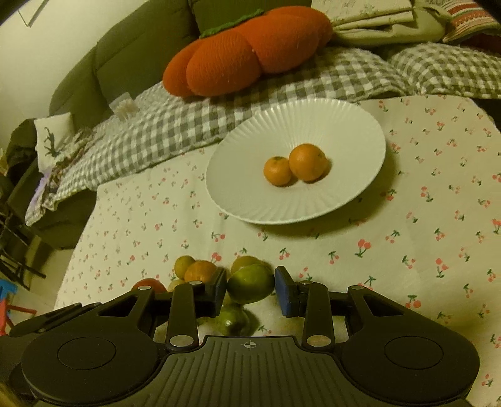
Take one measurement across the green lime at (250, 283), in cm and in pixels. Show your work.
Real size ≈ 2.2 cm
Edges: (246, 266), (255, 302)
Size in the image = √((255 - 246)² + (302 - 266)²) = 37 px
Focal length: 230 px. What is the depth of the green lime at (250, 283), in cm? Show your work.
Distance from the camera = focal length × real size / size in the image = 230 × 2.2 / 37 = 13.7 cm
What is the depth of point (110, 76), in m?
0.811
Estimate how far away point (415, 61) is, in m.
0.279
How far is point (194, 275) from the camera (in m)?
0.214
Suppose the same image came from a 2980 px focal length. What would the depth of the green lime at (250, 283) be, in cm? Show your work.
Distance from the camera = focal length × real size / size in the image = 2980 × 2.2 / 37 = 177.2 cm
